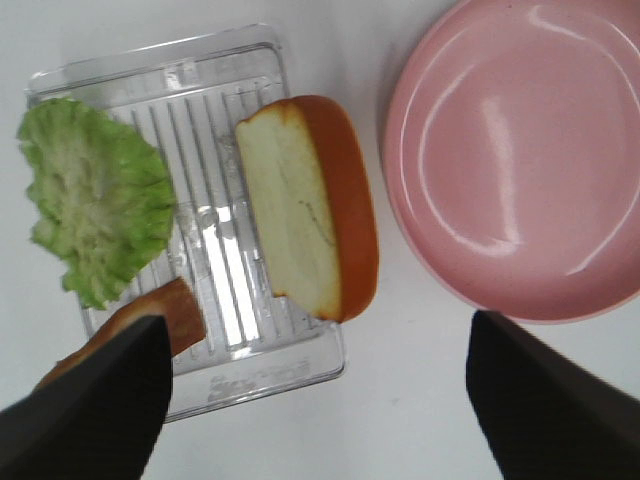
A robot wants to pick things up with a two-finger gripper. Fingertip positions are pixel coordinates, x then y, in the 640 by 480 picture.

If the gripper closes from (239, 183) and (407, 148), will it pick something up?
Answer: Yes

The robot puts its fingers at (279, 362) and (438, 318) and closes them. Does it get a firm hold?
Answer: No

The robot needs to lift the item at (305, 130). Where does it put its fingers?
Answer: [[248, 210], [416, 228]]

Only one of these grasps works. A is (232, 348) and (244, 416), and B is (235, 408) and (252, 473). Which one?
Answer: A

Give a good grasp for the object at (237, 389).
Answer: [[216, 354], [234, 420]]

